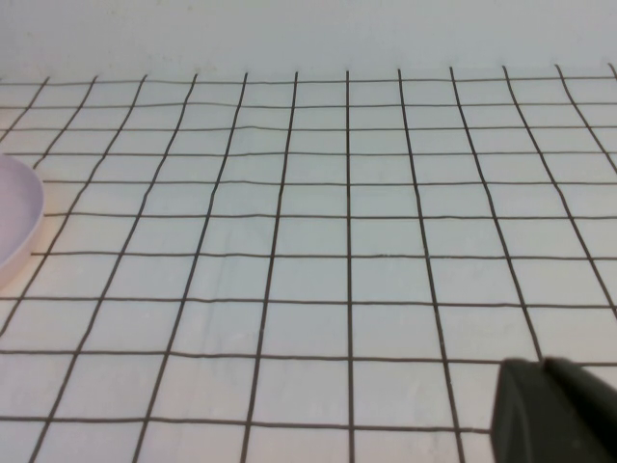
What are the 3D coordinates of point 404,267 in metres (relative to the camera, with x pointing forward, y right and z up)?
(0.392, 0.070, -0.020)

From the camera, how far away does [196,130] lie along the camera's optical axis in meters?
0.519

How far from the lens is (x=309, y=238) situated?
414 mm

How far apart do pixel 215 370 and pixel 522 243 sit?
22.9 cm

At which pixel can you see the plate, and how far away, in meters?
(16, 217), 0.419 meters

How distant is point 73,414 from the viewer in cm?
31.4

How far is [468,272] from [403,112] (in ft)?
0.672

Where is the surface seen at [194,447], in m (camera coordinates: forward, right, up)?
(0.301, -0.055, -0.107)

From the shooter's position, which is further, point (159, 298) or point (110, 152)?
point (110, 152)

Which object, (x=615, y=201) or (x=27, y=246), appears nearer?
(x=27, y=246)

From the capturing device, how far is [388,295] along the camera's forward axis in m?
0.374

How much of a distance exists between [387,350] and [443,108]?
28.4cm

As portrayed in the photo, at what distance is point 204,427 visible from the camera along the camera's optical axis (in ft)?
1.012

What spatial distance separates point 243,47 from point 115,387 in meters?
0.370

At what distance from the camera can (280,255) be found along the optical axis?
0.402 metres

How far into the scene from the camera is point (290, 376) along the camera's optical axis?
0.330 meters

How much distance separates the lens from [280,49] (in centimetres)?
57.5

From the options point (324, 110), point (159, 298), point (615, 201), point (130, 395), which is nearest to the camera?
point (130, 395)
